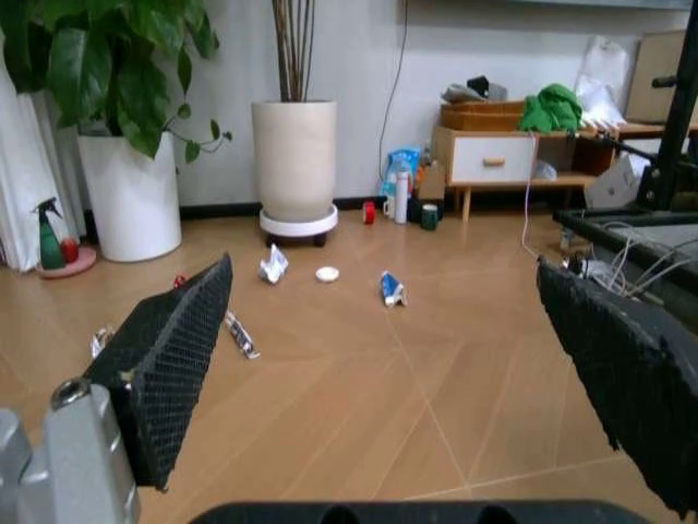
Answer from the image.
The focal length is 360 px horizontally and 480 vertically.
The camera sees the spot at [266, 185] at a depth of 1.6 m.
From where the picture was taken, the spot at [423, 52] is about 2.0 m away.
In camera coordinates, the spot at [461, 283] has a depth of 1.4 m.
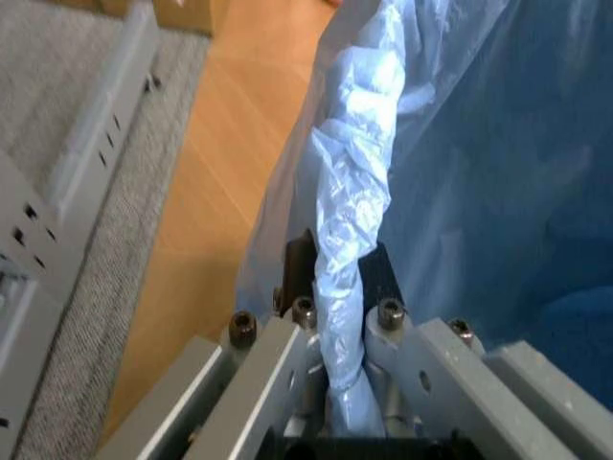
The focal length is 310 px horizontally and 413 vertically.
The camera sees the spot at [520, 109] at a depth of 0.2 m.
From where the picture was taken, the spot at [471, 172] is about 0.2 m away.
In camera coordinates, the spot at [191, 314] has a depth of 0.5 m.
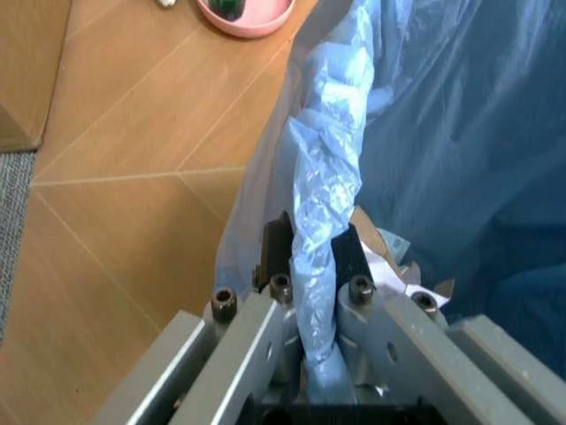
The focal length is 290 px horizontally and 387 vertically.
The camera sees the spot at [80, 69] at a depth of 0.5 m.
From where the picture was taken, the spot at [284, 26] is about 0.6 m away.
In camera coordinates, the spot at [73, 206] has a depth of 0.4 m.
